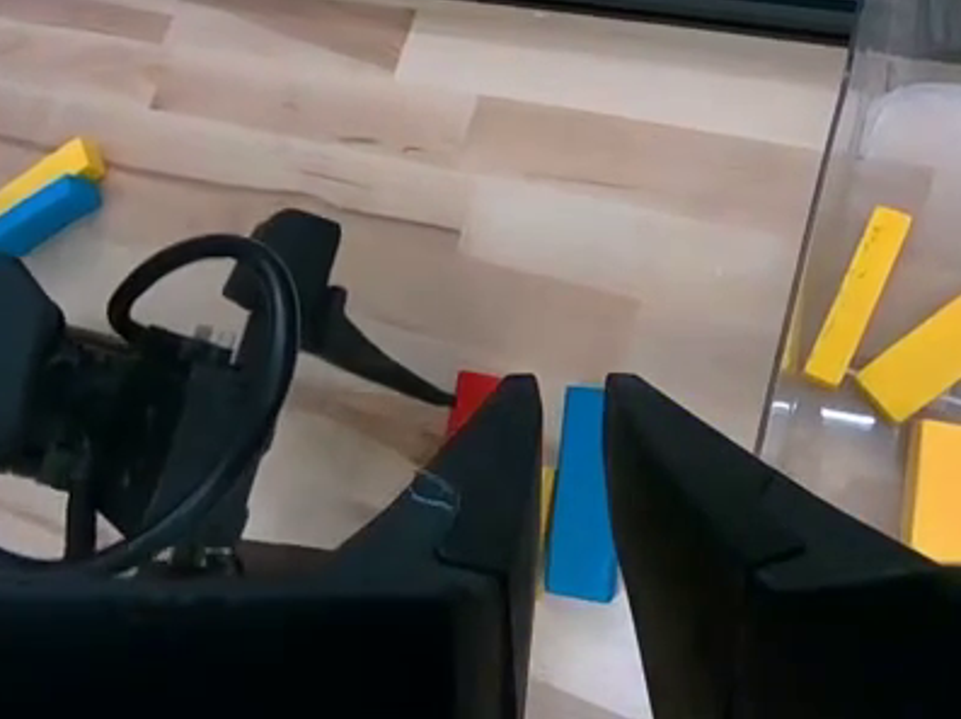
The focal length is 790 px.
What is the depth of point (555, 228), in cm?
39.2
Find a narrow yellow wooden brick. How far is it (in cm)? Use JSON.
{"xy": [71, 160], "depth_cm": 47.7}
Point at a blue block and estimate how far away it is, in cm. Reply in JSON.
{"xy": [582, 555], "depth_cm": 33.8}
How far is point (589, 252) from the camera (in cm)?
38.4
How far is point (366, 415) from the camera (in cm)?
40.0
